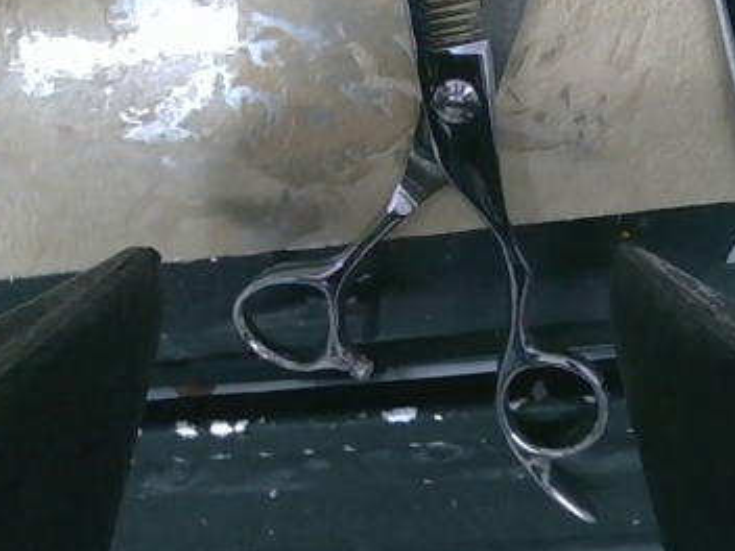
Prompt: Relative to my gripper, is the thinning scissors near [456, 97] on the left or the right? Tell me briefly.
Response: Right!

